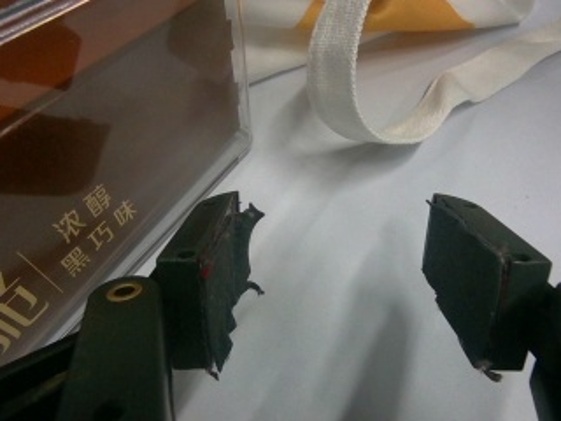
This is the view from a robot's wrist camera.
<question>Tell me how far into the scene the bag strap at pixel (333,85) sits, measured from the camera. A rough figure will do.</question>
<answer>118mm</answer>
<question>Could you check if the brown chocolate box at pixel (60,167) is closer to the camera than 140mm?</question>
<answer>yes</answer>
<question>the depth at point (370,285)? A rough figure will do.</question>
<answer>120mm</answer>
